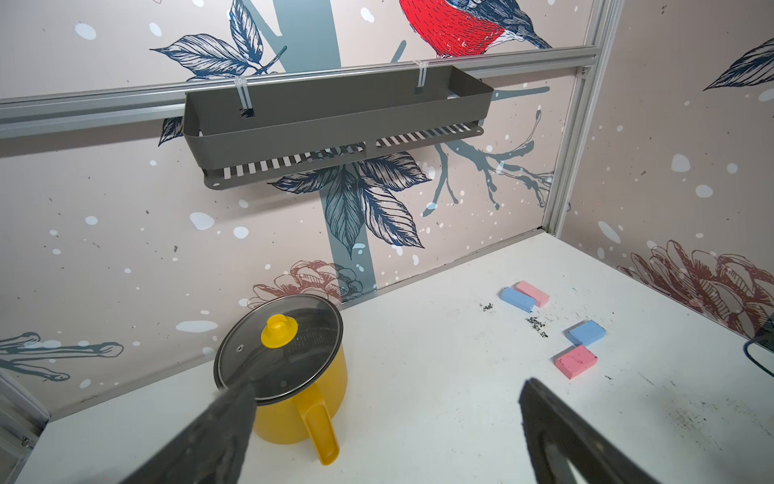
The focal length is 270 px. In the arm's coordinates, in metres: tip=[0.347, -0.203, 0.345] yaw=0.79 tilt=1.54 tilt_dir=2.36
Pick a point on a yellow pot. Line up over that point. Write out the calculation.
Yellow pot: pixel (280, 347)
Where the gripper would land: below the picture
Gap right in the picture ≈ -0.152 m
Gap up in the picture ≈ 0.193 m
Picture right, in the arm's axes = (cos(yaw), sin(yaw)) = (cos(0.79), sin(0.79)) = (0.704, 0.710)
Picture up, in the arm's axes = (-sin(yaw), cos(yaw)) = (-0.710, 0.704)
Move = gap right · picture right + gap up · picture up = -0.152 · (0.704, 0.710) + 0.193 · (-0.710, 0.704) = (-0.244, 0.028) m
New position = tip + move = (0.347, -0.203) + (-0.244, 0.028) = (0.103, -0.175) m
Length of the move = √((-0.244)² + 0.028²) = 0.246 m
Already lined up (within 0.02 m)? 0.246 ≥ 0.02, so no
